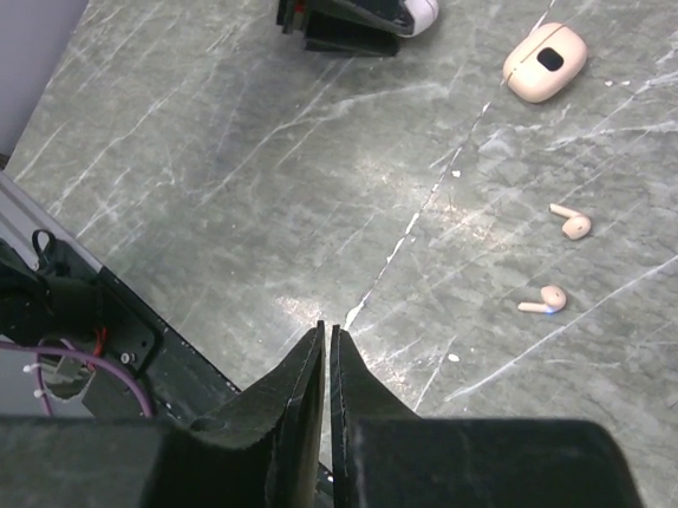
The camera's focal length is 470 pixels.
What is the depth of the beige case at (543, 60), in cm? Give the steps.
Actual span ≈ 4.4 cm
Edge pixels: (523, 41), (566, 83)
Span in pixels = √((566 - 523)² + (83 - 41)²) = 60 px
Depth = focal length × actual span / span in pixels = 470 × 4.4 / 60 = 34.5 cm
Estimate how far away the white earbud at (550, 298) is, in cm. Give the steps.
Actual span ≈ 2.6 cm
Edge pixels: (531, 312), (562, 291)
Span in pixels = √((562 - 531)² + (312 - 291)²) = 37 px
Depth = focal length × actual span / span in pixels = 470 × 2.6 / 37 = 33.0 cm
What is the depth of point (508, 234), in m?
0.344
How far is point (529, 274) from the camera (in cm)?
33.5
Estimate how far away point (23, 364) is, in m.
0.526
